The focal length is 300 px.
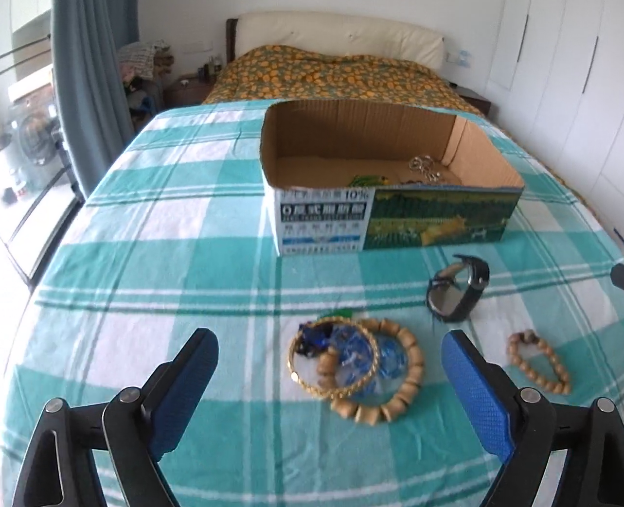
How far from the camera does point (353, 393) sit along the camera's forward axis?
0.660 ft

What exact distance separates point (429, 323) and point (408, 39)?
8.093 ft

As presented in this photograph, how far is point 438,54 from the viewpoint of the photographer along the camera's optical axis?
6.349 ft

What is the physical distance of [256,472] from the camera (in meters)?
0.16

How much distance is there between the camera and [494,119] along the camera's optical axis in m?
2.27

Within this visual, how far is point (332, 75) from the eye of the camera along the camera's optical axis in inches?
69.47

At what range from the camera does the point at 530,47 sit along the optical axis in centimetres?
154.0

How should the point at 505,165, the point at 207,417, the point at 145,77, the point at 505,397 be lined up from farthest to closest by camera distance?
the point at 145,77
the point at 505,165
the point at 207,417
the point at 505,397

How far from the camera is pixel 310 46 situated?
1837 millimetres

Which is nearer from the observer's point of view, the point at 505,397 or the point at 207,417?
the point at 505,397

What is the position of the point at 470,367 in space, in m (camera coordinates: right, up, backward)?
(0.051, -0.037, -0.083)

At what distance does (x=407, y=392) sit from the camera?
0.19 m

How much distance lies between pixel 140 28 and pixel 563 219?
287.8 cm

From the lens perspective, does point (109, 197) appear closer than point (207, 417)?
No

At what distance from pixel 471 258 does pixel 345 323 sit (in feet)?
0.37

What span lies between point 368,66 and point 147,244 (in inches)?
83.41

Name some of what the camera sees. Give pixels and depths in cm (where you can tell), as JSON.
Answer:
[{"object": "small wooden-bead bracelet", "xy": [537, 360]}, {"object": "black watch", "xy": [456, 290]}, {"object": "curtain", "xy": [87, 49]}, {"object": "gold bangle", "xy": [330, 365]}, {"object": "chunky wooden-bead bracelet", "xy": [409, 382]}, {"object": "open cardboard box", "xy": [393, 215], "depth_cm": 27.4}]

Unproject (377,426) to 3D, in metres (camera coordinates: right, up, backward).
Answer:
(0.045, -0.123, -0.185)
